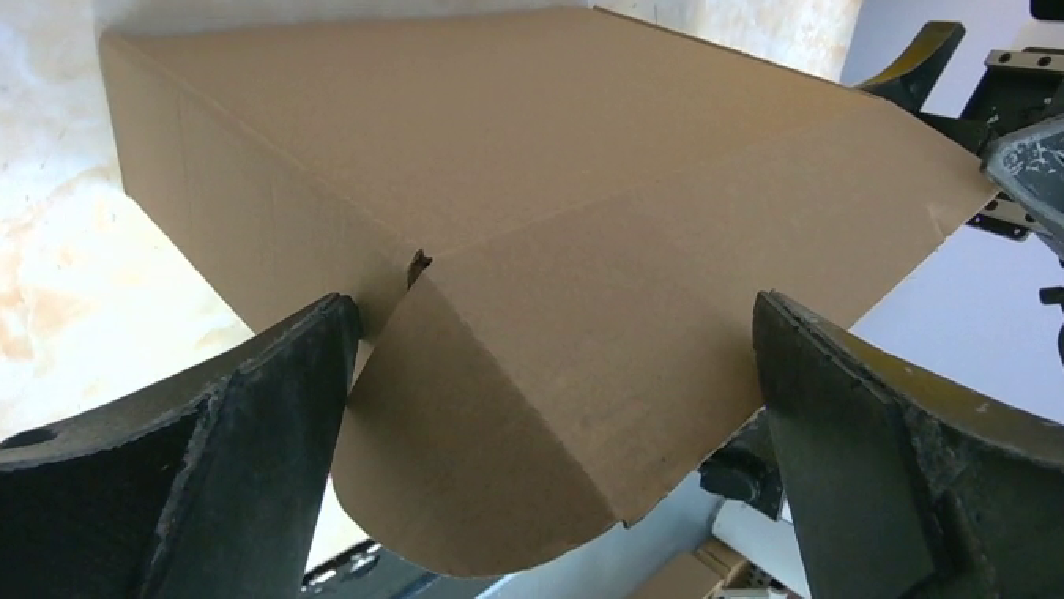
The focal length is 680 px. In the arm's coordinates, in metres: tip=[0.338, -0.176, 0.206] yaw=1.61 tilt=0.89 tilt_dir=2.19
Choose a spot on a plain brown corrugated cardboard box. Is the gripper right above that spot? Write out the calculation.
Plain brown corrugated cardboard box: at (628, 177)
Spot straight below the gripper: (553, 309)
Gap right in the picture ≈ 0.042 m
Gap up in the picture ≈ 0.016 m
Picture right, in the arm's axes = (cos(yaw), sin(yaw)) = (cos(1.61), sin(1.61)) = (-0.039, 0.999)
Picture up, in the arm's axes = (-sin(yaw), cos(yaw)) = (-0.999, -0.039)
Move = gap right × picture right + gap up × picture up = 0.042 × (-0.039, 0.999) + 0.016 × (-0.999, -0.039) = (-0.018, 0.041) m
Target = tip + move = (0.338, -0.176) + (-0.018, 0.041) = (0.320, -0.135) m
Length of the move = √((-0.018)² + 0.041²) = 0.045 m
Lined up (within 0.02 m)? 0.045 ≥ 0.02, so no
